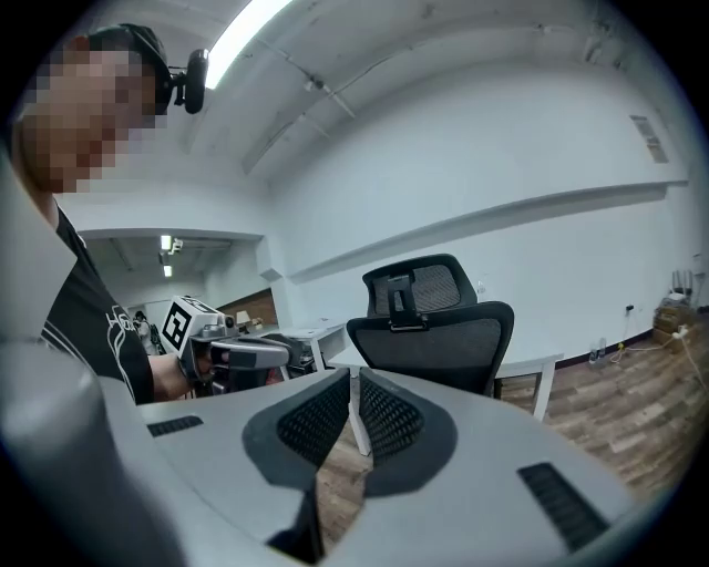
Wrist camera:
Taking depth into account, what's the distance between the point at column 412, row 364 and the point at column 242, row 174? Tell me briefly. Roughly 3.00 m in a straight line.
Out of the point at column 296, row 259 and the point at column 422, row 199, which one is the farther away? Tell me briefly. That would be the point at column 296, row 259.
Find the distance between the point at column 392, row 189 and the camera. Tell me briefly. I'd estimate 1.34 m.
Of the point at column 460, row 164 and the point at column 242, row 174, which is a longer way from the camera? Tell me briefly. The point at column 242, row 174 is farther.
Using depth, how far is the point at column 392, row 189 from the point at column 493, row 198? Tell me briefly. Somewhere around 0.81 m.
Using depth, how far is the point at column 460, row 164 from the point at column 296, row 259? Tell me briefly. Straight line: 2.02 m.
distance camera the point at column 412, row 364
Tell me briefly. Roughly 0.51 m from the viewpoint.
